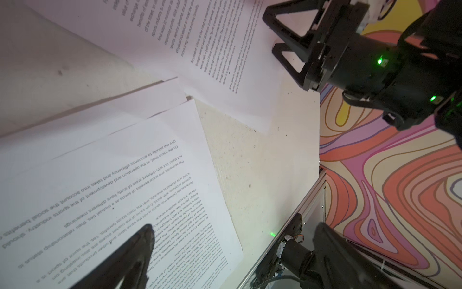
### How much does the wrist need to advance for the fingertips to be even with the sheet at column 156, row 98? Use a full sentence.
Measured along the approach axis, the fingertips are short of the sheet at column 156, row 98 by 4.3 in.

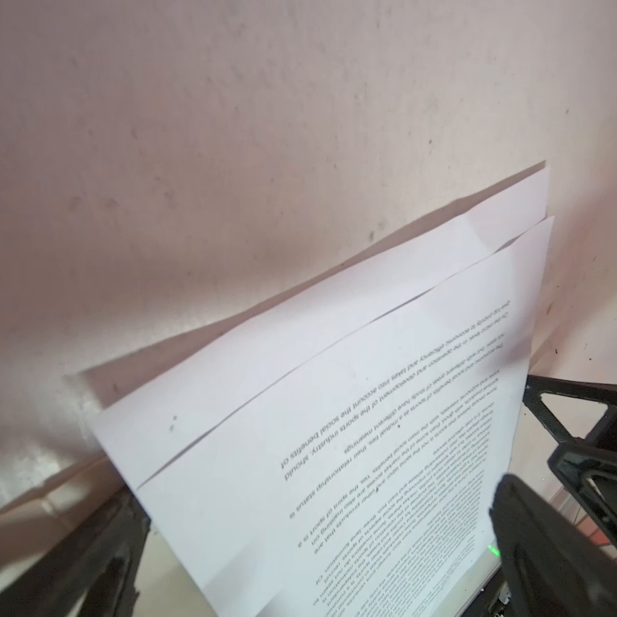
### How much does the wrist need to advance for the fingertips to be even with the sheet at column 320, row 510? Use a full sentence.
Measured along the approach axis, the fingertips are short of the sheet at column 320, row 510 by 1.3 in.

